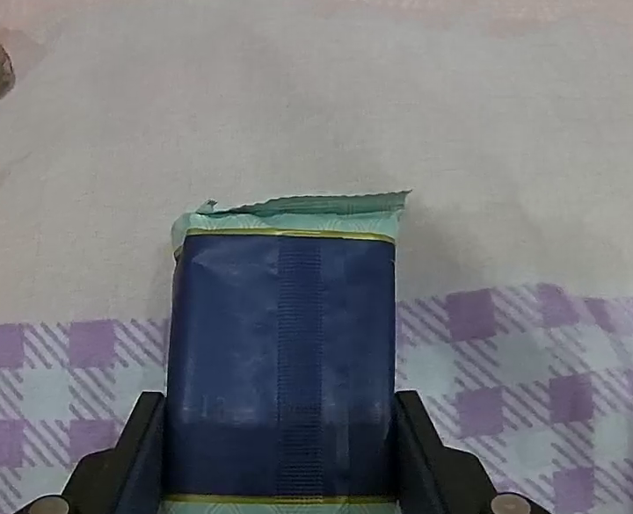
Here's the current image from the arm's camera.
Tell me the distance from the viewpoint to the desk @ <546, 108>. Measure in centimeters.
18.6 centimeters.

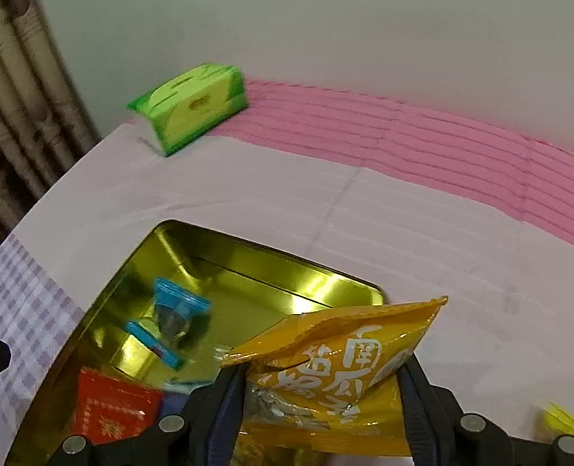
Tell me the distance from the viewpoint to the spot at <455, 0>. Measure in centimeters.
27.2 centimeters.

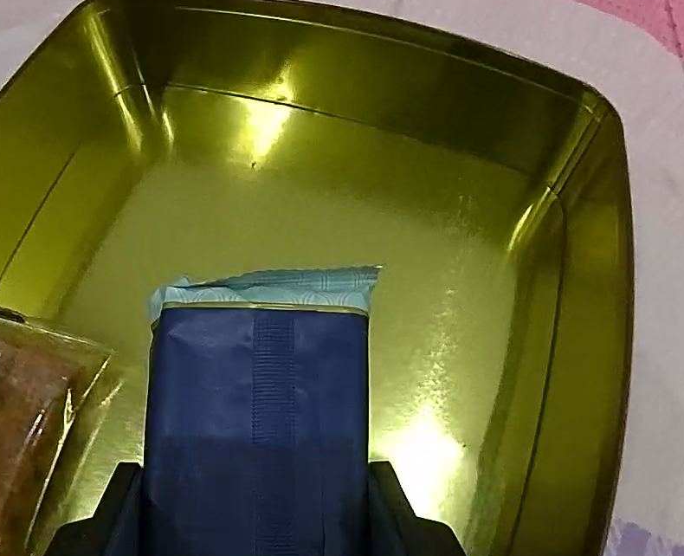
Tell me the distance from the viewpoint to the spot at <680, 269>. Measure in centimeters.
19.1 centimeters.

